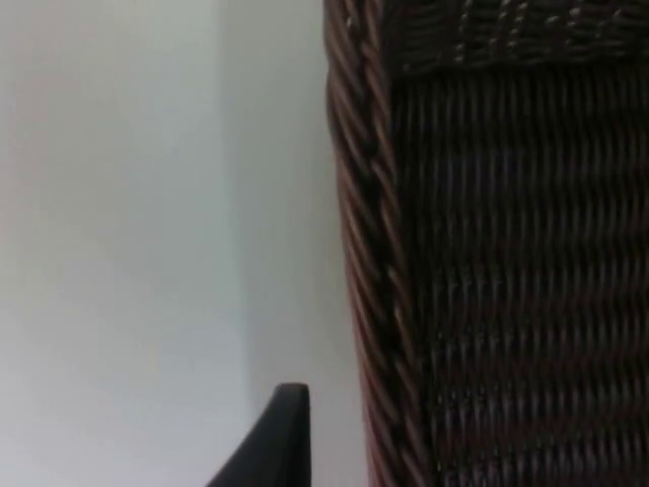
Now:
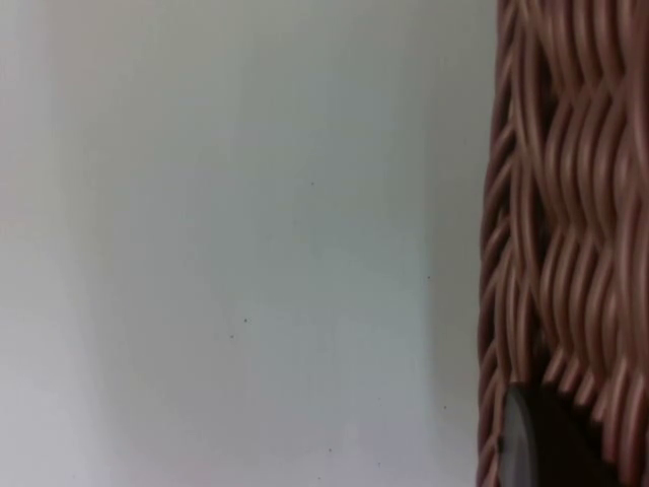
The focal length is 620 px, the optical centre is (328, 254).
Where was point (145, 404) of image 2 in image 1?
out of view
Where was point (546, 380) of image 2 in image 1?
moved
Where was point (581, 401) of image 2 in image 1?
moved
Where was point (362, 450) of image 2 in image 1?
out of view
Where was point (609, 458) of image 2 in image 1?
on the gripper
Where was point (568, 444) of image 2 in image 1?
on the gripper
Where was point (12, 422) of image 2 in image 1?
out of view
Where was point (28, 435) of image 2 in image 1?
out of view
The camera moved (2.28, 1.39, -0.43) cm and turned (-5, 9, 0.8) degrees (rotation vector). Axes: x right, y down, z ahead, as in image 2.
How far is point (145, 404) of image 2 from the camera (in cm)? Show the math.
In image 1: out of view, so can't triangulate
Depth ≈ 23.1 cm
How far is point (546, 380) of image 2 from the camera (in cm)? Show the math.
In image 1: it moved, so can't triangulate
Depth ≈ 13.6 cm
